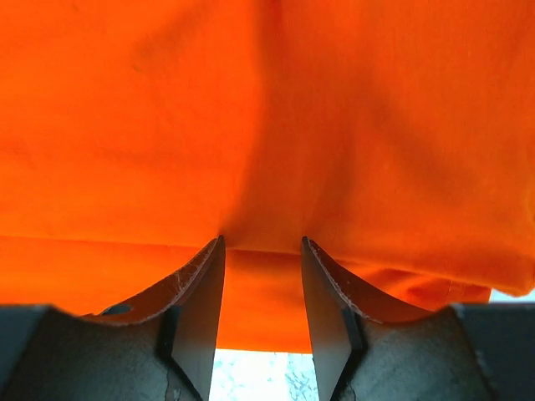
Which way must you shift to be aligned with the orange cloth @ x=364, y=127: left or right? From what I can see, right.
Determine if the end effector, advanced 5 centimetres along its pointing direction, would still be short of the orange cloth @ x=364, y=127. nope
